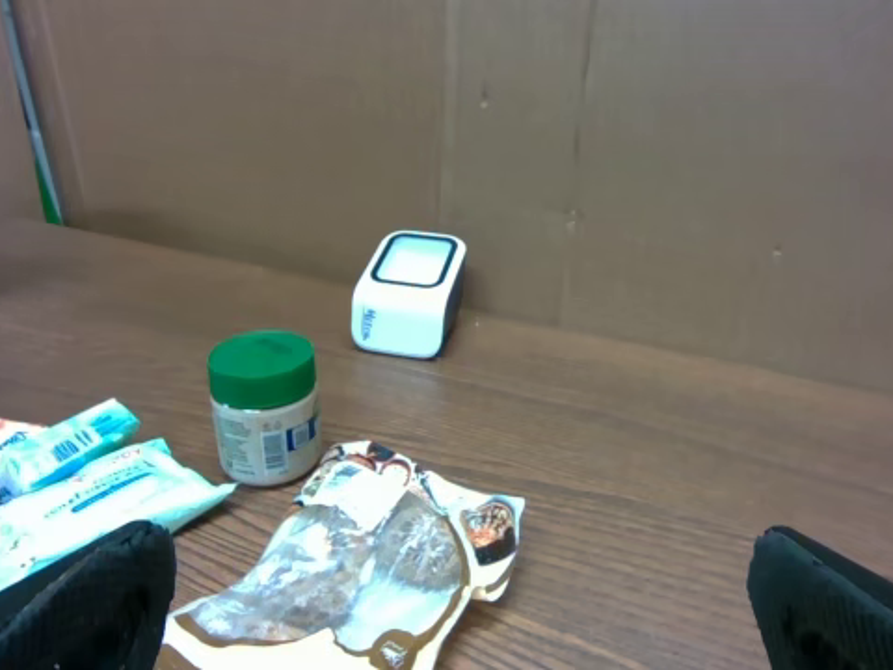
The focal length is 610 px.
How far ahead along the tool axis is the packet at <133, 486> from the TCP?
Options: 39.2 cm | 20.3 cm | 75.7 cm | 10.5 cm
20.3 cm

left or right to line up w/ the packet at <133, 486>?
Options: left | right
left

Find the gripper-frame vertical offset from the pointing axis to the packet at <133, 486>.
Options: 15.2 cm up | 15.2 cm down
15.2 cm down

